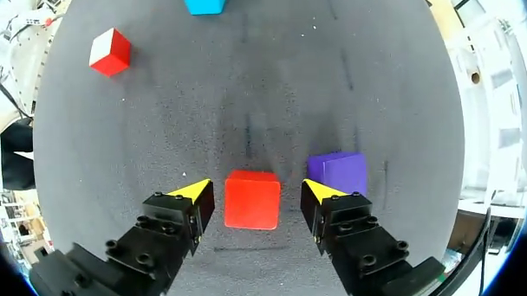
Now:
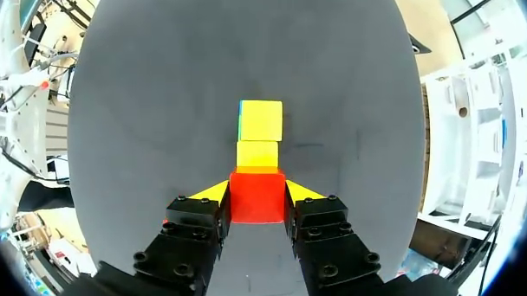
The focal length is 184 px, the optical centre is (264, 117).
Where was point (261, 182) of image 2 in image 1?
moved
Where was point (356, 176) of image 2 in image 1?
[352, 3]
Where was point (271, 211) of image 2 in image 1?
moved
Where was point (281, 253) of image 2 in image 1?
[244, 102]
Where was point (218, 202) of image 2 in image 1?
on the gripper
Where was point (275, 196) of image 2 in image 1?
moved
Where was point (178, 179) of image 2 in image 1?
[133, 11]
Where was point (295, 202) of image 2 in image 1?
on the gripper
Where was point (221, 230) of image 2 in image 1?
on the gripper
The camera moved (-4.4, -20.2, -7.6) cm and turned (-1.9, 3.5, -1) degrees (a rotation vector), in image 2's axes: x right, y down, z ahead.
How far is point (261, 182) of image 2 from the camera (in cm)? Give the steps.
Match in image 1: it moved, so can't triangulate
Estimated depth ≈ 10.7 cm
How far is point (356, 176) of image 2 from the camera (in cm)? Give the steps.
Match in image 1: (352, 3)
Lens distortion: too large to triangulate
Estimated depth ≈ 22.2 cm
